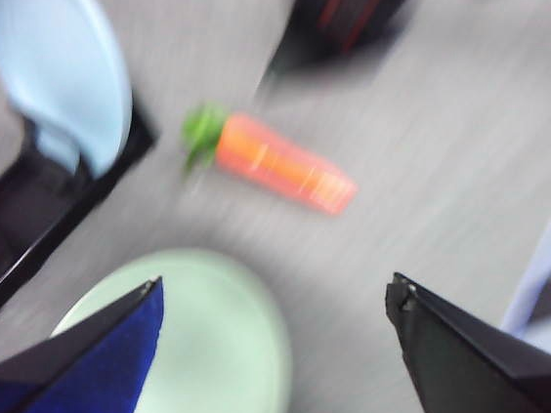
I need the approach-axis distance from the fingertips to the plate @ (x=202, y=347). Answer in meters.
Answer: Estimated 0.180 m.
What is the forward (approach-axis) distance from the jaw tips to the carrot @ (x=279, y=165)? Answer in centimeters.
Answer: About 28.3 cm, forward only.
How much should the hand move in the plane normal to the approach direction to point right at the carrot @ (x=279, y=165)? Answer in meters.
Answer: It's 0.003 m right and 0.043 m down.
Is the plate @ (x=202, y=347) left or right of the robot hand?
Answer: My answer: left.
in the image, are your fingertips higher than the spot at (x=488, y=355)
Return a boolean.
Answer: True.
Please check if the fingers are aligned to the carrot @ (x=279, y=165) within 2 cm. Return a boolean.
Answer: false
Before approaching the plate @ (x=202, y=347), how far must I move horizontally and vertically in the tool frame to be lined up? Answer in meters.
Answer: Go 0.060 m left and 0.166 m down.
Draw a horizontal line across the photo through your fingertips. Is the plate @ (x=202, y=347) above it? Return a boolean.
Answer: False.
